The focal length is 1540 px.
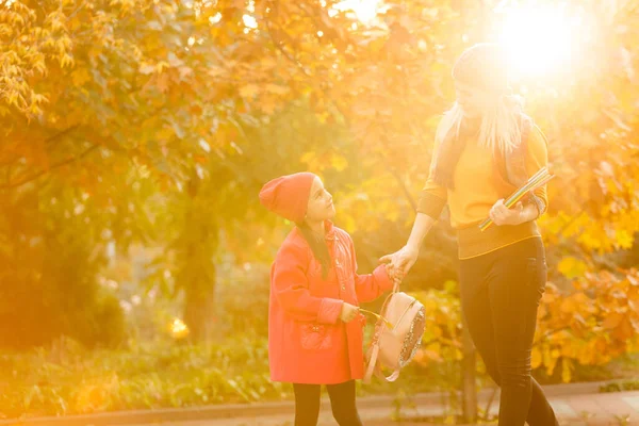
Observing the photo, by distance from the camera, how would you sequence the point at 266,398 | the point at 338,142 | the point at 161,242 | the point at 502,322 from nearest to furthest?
the point at 502,322 → the point at 266,398 → the point at 338,142 → the point at 161,242

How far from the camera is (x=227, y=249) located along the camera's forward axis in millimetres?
24758

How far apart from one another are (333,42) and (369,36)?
42 centimetres

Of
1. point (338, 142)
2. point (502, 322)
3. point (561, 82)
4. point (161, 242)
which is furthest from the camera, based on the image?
point (161, 242)

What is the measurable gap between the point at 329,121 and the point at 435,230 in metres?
1.22

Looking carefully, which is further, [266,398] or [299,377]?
[266,398]

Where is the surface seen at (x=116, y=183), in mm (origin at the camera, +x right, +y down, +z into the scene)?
(-2344, -338, 17757)

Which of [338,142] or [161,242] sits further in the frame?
[161,242]

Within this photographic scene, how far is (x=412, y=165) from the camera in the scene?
11739 mm

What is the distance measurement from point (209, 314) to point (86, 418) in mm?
9239

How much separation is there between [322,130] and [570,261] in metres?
6.53

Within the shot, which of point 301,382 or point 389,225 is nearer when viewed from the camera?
point 301,382

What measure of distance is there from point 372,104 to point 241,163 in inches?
333

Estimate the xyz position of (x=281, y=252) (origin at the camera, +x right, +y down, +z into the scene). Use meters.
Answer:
(-0.17, 0.18, 7.10)

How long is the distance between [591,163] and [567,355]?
2.11 meters

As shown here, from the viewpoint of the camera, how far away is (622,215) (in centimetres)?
1087

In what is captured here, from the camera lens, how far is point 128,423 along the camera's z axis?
46.4 feet

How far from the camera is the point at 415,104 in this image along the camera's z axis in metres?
11.1

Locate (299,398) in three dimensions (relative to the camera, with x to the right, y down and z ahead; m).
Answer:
(-0.09, 0.87, 7.22)

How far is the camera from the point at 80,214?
2321cm

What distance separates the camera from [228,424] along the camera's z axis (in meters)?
13.6

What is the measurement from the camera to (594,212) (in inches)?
390

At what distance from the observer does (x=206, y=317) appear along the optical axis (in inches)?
904
